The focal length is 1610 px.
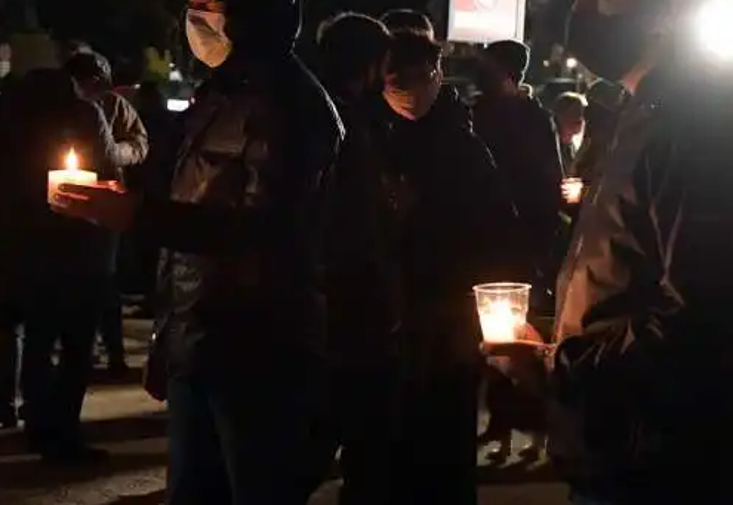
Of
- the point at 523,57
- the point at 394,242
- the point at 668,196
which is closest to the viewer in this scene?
the point at 668,196

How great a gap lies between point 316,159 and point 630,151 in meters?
1.28

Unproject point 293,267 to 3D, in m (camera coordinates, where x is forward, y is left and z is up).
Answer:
(3.98, 0.18, -0.04)

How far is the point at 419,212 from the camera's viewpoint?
5.28 m

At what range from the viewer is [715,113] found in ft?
8.98

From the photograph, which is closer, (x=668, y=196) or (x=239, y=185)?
(x=668, y=196)

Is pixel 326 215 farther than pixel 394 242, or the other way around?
pixel 394 242

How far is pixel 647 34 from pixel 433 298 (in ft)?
8.27

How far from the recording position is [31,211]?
7896 mm

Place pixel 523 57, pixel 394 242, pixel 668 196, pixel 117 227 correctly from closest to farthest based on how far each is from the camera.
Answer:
pixel 668 196 → pixel 117 227 → pixel 394 242 → pixel 523 57

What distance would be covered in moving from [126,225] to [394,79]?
67.4 inches

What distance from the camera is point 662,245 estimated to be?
2.76 metres

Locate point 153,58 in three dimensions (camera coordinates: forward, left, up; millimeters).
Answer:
(25780, 3441, 3131)

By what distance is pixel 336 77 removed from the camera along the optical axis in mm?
5151

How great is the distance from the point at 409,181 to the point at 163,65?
20.9 m

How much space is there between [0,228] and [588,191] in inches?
217

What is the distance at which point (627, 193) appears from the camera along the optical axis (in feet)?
9.23

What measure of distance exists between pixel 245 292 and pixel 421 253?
1489 mm

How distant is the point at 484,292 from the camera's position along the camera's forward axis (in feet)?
10.9

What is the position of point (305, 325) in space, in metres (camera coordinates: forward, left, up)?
(4.04, 0.15, -0.18)

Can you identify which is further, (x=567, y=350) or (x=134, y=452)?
(x=134, y=452)

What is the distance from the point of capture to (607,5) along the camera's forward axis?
3.00 m

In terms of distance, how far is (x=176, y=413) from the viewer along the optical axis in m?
4.06
